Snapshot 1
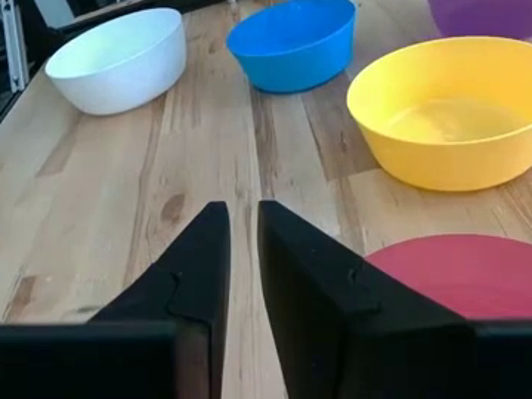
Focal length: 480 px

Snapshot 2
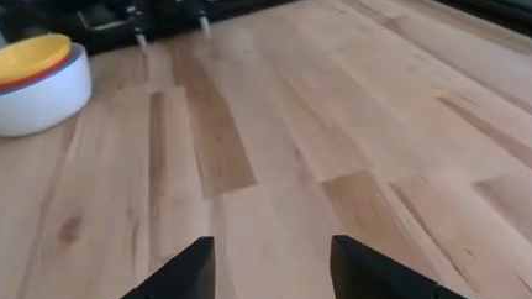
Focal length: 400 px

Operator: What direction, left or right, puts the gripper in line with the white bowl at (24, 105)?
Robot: The white bowl at (24, 105)? left.
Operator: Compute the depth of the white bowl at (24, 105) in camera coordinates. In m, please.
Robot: 0.440 meters.
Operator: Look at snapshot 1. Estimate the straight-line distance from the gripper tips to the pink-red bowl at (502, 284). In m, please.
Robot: 0.144 meters from the fingertips.
